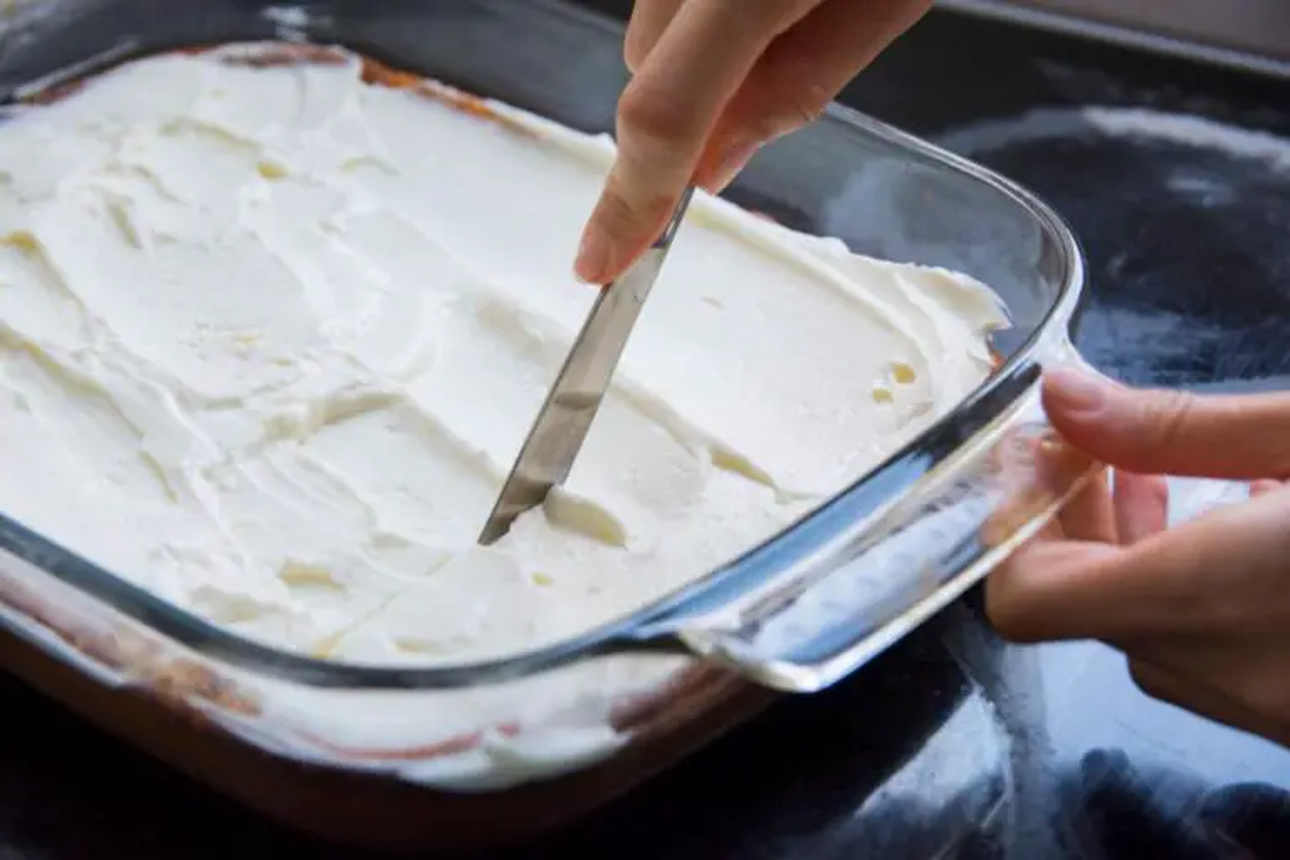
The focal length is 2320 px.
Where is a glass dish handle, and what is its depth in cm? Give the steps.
Position in the image: (896, 561)
Endpoints: (728, 665), (1074, 450)
Apparent size = √((1074 − 728)² + (665 − 450)²) = 407 px
Real size ≈ 8.9 cm
Depth = focal length × real size ÷ apparent size = 2320 × 8.9 ÷ 407 = 50.7 cm
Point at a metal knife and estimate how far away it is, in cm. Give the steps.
Position in the image: (580, 387)
Endpoints: (486, 545), (687, 188)
Apparent size = √((687 − 486)² + (545 − 188)²) = 410 px
Real size ≈ 9.8 cm
Depth = focal length × real size ÷ apparent size = 2320 × 9.8 ÷ 410 = 55.5 cm
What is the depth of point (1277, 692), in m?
0.501
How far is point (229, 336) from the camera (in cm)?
61.9
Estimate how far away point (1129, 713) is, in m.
0.555
